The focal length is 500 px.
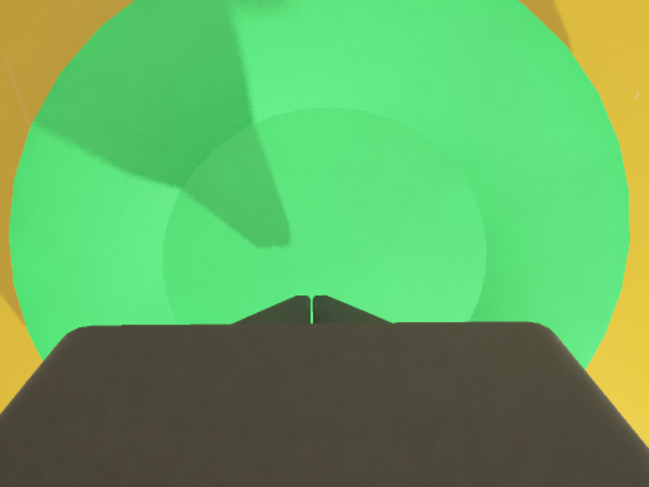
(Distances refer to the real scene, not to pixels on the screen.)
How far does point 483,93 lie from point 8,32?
0.415 ft

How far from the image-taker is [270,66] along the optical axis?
0.129m

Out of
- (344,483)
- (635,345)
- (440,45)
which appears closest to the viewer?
(344,483)

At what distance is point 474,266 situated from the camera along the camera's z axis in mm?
159

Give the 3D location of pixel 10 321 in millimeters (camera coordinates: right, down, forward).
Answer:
(-101, 25, 161)

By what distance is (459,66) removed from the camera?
130 mm

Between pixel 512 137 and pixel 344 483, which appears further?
pixel 512 137

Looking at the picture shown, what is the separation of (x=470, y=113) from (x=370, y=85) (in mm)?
28

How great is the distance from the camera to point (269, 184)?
0.146m

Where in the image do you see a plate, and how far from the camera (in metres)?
(321, 170), 0.145 metres

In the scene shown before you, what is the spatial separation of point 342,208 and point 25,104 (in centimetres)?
9.3

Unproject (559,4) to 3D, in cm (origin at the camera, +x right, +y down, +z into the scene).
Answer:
(6.4, -6.5, 13.7)

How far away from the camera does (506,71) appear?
5.12 inches

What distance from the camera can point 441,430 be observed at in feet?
0.214

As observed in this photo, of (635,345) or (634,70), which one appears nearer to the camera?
(634,70)

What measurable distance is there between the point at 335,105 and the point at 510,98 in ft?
0.153

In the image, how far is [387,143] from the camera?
0.470 feet

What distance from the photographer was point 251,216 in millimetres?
149
